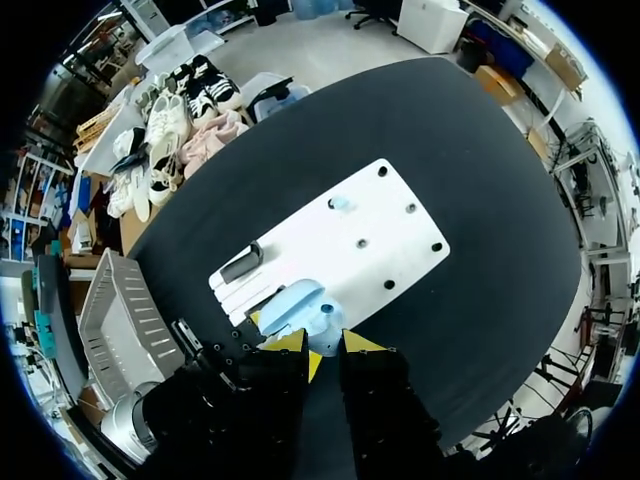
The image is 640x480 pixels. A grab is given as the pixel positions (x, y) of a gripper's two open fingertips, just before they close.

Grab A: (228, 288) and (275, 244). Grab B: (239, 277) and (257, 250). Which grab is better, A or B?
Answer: A

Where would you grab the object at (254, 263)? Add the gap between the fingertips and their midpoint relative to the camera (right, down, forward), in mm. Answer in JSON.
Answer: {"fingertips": [[239, 250], [256, 278]], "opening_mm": 43, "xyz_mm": [-96, 17, 254]}

